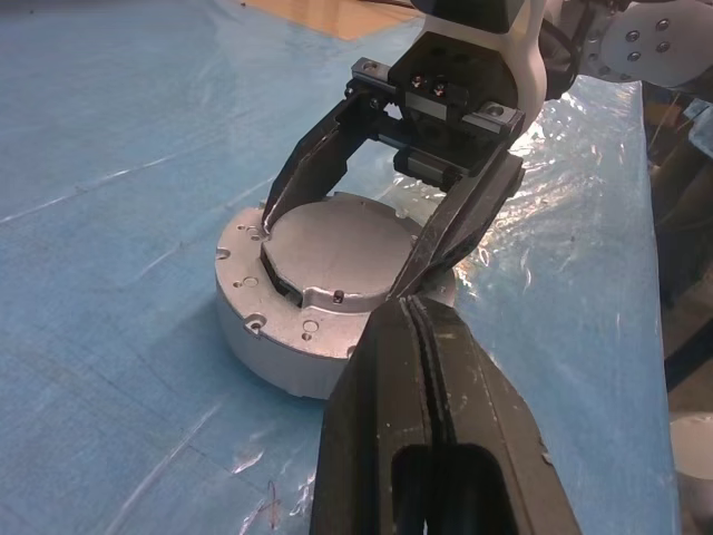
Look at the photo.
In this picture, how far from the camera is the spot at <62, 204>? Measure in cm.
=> It's about 22.3 centimeters away.
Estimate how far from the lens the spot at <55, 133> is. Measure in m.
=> Approximately 0.272 meters.
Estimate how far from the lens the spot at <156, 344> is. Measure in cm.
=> Depth: 17.0 centimeters.
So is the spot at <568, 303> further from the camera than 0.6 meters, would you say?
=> no
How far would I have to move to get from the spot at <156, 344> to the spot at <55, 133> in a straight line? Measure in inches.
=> Straight line: 7.6 inches.
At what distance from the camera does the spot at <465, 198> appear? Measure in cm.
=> The spot at <465, 198> sits about 14.8 centimeters away.
